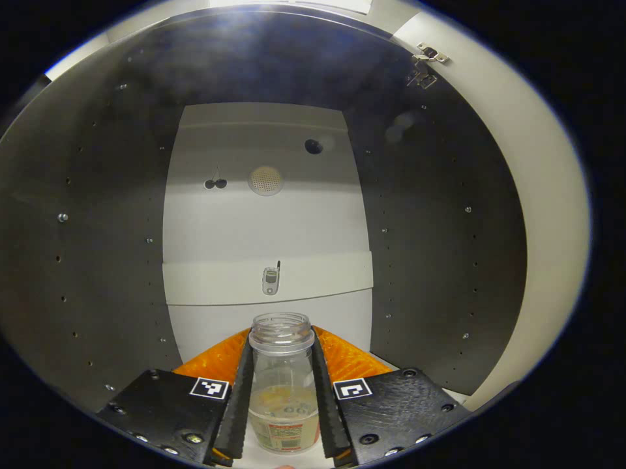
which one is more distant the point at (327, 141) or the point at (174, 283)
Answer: point at (327, 141)
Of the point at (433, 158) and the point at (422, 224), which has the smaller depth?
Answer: point at (433, 158)
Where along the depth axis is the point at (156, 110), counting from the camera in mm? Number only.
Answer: 175
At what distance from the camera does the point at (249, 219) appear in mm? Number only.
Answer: 293
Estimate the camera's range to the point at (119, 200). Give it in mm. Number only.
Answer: 137
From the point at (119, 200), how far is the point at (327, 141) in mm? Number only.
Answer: 341
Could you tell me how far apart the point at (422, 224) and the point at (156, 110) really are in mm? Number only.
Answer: 391
